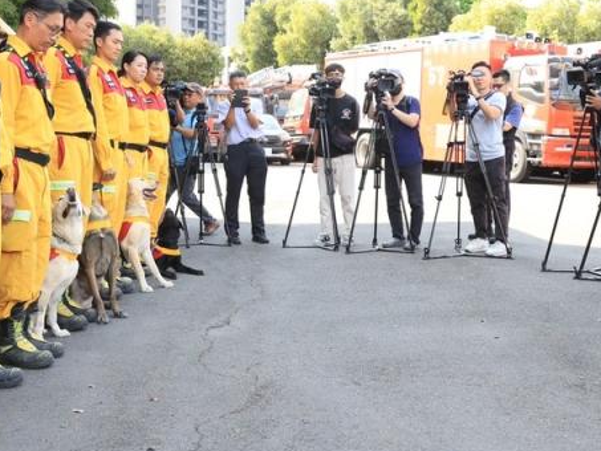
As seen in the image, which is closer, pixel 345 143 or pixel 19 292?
pixel 19 292

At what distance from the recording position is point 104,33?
24.4 ft

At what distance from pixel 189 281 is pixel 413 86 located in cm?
1591

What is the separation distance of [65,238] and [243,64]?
68.5 metres

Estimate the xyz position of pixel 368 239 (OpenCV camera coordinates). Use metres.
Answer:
(0.79, 0.16, 11.63)

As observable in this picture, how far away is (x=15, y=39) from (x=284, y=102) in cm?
3282

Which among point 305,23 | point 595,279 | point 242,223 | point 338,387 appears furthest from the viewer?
point 305,23

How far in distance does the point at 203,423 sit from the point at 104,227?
8.89 ft

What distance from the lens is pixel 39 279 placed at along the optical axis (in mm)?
5634

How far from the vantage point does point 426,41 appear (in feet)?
78.1

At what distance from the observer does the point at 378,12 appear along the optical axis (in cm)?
5780

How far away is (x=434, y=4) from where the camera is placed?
185 ft

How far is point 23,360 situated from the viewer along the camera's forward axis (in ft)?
18.9

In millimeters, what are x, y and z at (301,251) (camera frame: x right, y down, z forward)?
(15, 277, 10684)

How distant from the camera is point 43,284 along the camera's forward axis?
6120mm

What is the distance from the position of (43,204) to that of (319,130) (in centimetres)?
557

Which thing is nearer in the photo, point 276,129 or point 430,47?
point 430,47

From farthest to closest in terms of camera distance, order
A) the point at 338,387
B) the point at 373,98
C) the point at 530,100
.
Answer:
the point at 530,100
the point at 373,98
the point at 338,387

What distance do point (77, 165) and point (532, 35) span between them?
17515 mm

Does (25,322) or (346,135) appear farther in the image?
(346,135)

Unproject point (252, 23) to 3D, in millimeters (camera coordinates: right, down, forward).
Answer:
(-3371, -14311, 70235)

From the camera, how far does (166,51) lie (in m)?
62.8

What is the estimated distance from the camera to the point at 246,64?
243 ft
